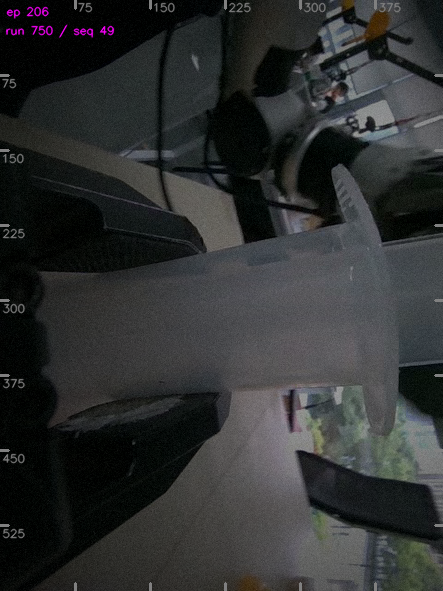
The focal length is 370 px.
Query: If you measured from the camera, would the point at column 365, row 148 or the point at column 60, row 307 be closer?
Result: the point at column 60, row 307
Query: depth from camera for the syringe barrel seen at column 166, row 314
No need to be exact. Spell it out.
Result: eight centimetres
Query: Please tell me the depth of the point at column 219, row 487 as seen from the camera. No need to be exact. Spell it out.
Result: forty-three centimetres
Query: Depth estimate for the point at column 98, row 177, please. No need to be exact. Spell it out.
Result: six centimetres
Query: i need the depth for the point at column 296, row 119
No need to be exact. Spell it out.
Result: twenty-nine centimetres
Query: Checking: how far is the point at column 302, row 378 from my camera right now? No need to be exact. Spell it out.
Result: eight centimetres
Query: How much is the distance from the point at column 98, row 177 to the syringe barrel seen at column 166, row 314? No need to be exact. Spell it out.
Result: three centimetres
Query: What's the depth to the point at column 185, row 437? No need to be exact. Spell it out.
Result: seven centimetres
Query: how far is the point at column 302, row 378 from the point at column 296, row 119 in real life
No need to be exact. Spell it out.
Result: twenty-seven centimetres
